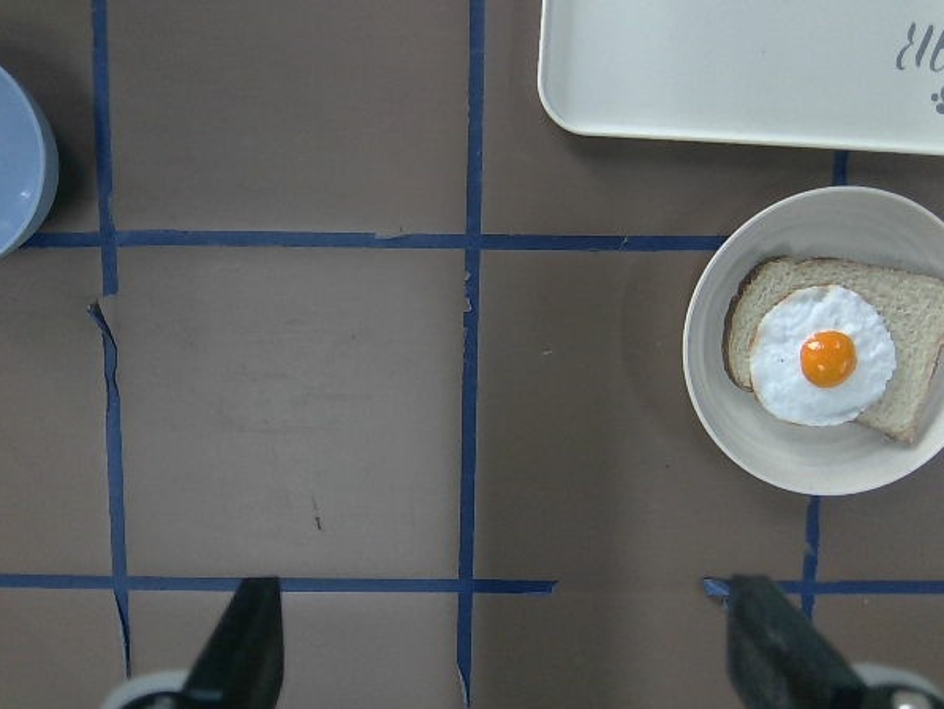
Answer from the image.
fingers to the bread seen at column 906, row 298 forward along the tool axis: 32cm
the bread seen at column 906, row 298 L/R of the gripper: right
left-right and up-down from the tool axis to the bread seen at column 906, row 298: right: 29cm and up: 5cm
